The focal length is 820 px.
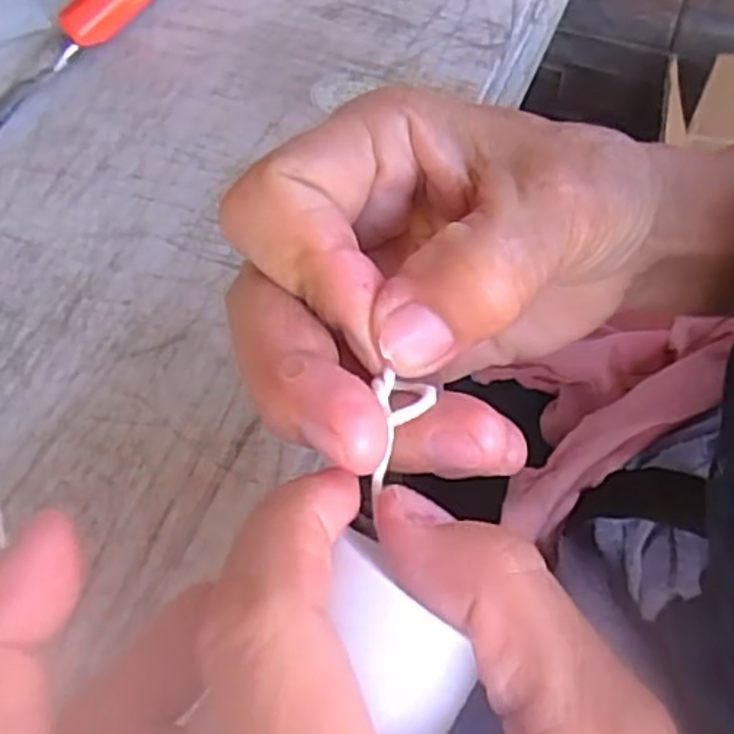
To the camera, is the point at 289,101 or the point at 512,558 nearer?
the point at 512,558

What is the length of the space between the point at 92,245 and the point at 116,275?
1.6 centimetres

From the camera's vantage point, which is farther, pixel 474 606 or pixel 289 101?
pixel 289 101

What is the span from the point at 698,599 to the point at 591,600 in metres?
0.07

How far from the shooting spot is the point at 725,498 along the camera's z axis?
268 millimetres

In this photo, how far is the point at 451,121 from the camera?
0.580 ft

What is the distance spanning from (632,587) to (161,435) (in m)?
0.23

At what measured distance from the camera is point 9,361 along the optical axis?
0.27 m

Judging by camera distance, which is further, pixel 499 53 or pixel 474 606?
pixel 499 53

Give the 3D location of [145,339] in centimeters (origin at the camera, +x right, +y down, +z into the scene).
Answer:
(-7.1, -1.1, 27.3)

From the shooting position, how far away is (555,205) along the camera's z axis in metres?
0.16

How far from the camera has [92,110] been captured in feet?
1.05

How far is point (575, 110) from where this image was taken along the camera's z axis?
1042 millimetres

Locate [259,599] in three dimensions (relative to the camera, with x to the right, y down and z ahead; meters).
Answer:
(-0.015, 0.032, 0.120)

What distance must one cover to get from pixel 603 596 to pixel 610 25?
2.569 feet

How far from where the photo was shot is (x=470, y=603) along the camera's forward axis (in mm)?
136

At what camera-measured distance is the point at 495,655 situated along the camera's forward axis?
13.4cm

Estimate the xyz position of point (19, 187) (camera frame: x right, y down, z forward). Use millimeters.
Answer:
(-127, -68, 305)

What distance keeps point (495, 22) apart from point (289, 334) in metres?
0.23

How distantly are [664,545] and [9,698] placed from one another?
27.6 centimetres

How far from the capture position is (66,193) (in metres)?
0.30
